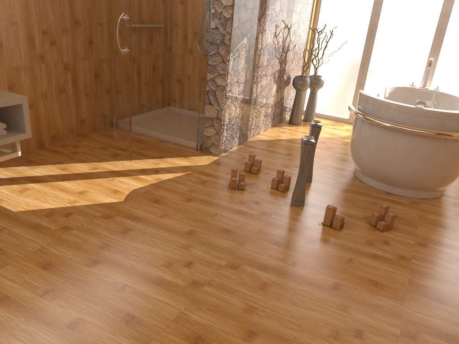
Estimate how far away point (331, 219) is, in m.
2.402
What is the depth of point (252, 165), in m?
3.096
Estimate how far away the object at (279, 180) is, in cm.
290.3
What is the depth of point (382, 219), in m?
2.438
